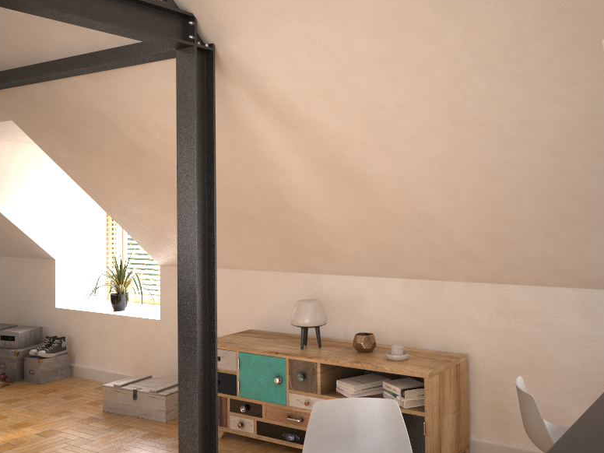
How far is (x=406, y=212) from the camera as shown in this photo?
396cm

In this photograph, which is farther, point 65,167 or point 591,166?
point 65,167

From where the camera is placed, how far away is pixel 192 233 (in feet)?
11.0

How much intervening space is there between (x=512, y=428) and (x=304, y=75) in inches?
97.7

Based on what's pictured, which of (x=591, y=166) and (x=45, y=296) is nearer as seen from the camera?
(x=591, y=166)

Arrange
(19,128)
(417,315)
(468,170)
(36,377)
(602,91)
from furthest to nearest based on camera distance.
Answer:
(36,377) > (19,128) > (417,315) > (468,170) > (602,91)

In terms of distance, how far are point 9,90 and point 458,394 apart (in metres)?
3.43

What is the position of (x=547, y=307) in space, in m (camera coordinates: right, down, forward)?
(1.45, 0.47, 4.04)

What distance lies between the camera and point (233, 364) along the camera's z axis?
4709 millimetres

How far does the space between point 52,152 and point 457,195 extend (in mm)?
2966

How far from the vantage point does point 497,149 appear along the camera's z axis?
3252mm

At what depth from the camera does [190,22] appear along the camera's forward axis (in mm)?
3287

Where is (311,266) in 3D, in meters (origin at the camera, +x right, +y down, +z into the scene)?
(0.07, 0.28, 4.94)

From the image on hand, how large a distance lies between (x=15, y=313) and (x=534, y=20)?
622 cm

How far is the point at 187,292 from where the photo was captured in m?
3.37

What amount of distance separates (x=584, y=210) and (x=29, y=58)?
3250 mm

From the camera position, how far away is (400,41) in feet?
9.62

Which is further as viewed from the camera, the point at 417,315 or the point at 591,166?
the point at 417,315

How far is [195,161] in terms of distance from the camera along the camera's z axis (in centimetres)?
331

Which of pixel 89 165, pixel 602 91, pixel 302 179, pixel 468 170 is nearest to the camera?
pixel 602 91

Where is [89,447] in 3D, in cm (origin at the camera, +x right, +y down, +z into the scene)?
(-139, 145, 469)

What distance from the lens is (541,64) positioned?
2745 millimetres

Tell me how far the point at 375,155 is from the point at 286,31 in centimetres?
86
